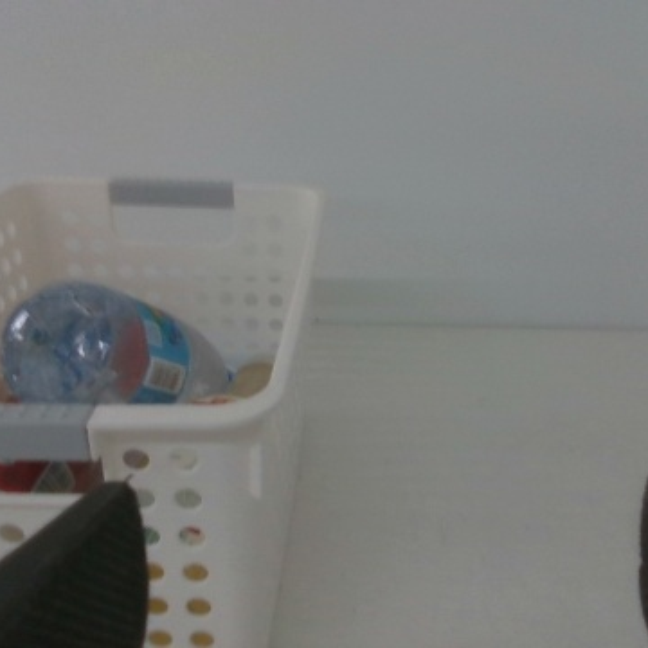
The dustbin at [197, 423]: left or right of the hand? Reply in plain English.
From the hand's current position, the dustbin at [197, 423] is to the left.

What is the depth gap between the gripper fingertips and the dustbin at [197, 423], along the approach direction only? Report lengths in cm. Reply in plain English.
The dustbin at [197, 423] lies ahead of the gripper tips, along the gripper axis, by 12.3 cm.

